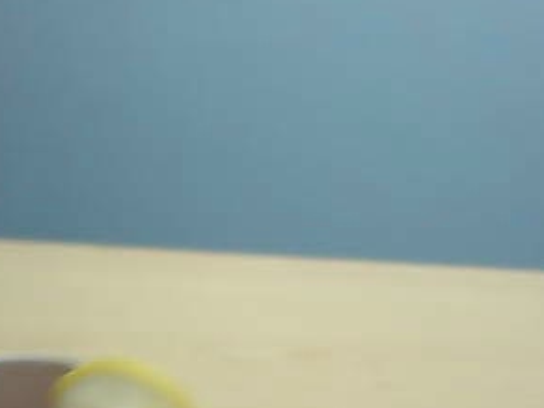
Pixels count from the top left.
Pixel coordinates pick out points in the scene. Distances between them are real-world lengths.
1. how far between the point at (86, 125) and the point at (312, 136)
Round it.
0.48 m.
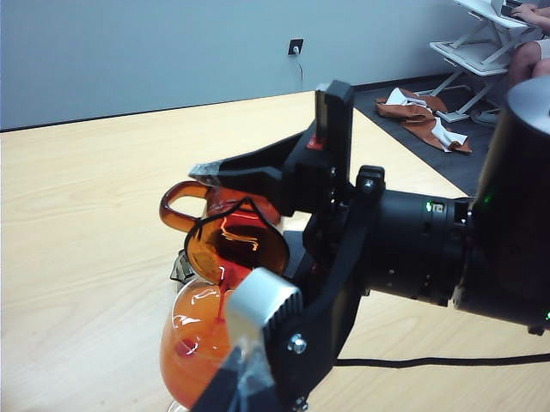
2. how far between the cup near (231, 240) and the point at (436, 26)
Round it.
3.36 m.
